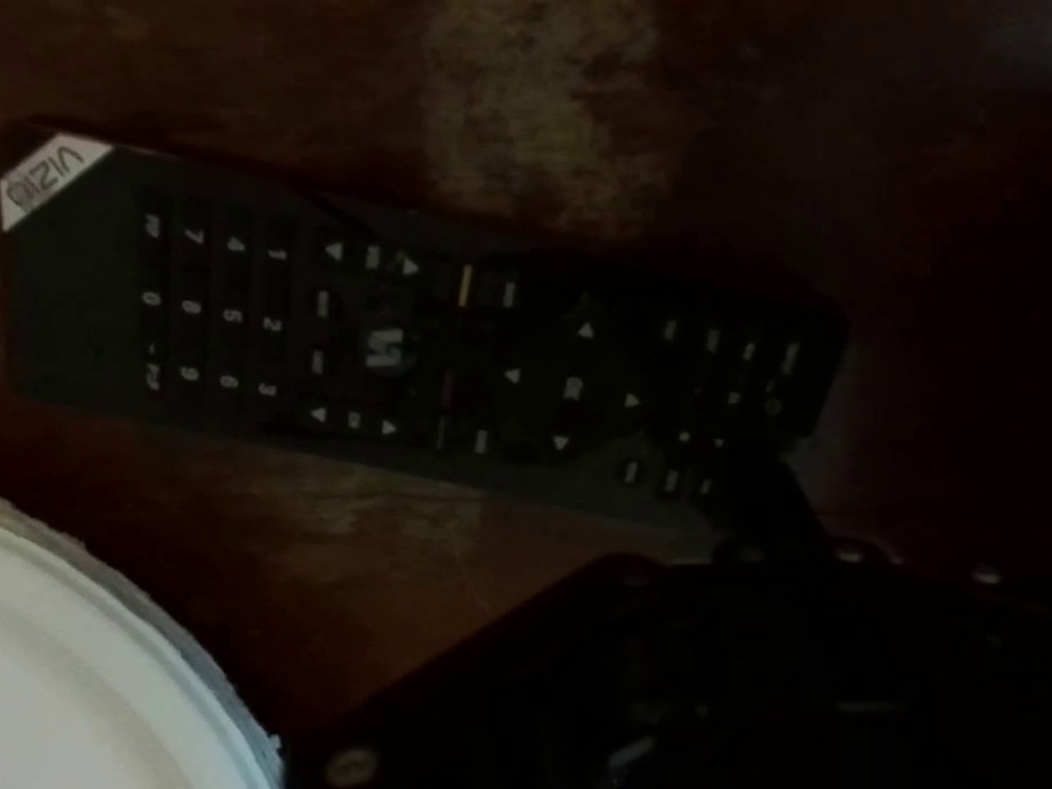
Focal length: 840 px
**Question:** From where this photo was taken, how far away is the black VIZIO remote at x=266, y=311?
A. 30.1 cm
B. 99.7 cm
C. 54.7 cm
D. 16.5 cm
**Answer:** D

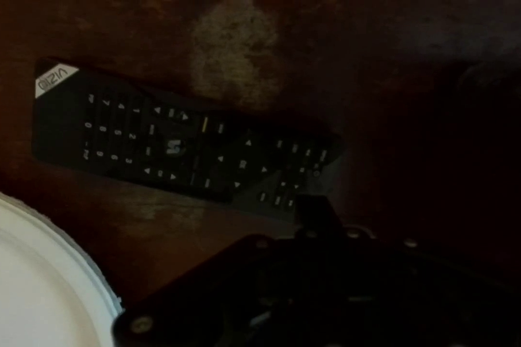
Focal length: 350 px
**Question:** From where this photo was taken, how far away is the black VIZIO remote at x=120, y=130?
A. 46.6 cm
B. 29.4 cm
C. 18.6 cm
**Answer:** C

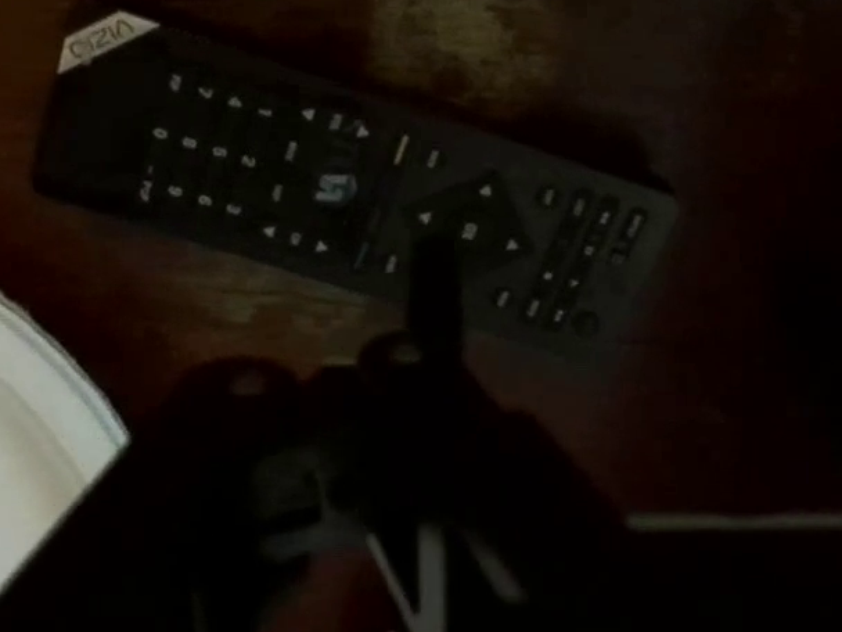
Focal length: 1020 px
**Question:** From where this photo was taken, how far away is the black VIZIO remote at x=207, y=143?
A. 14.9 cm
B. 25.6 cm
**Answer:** B

